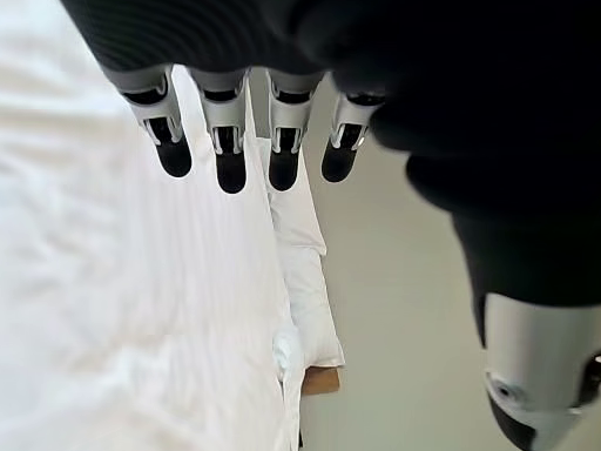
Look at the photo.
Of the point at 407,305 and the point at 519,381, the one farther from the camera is the point at 407,305.
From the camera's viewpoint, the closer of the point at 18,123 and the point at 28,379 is the point at 28,379.
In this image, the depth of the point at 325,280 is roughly 148.4 cm.
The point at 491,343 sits 8.1 cm from the camera.
